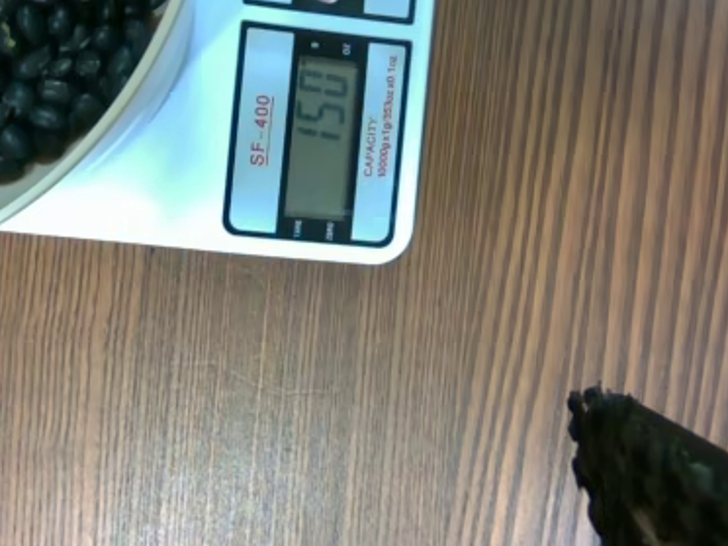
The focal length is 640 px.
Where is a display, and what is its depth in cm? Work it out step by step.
Pixel: (319, 161)
Endpoints: (315, 218), (330, 60)
Size in pixels = sqrt((330 - 315)**2 + (218 - 60)**2) = 159 px
Physical size ~ 5.1 cm
Distance from the camera = focal length * physical size / size in pixels = 640 * 5.1 / 159 = 20.5 cm
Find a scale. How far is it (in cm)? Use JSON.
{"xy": [267, 167], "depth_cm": 20.2}
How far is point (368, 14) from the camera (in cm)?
20.4
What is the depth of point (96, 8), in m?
0.17
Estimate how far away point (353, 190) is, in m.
0.20
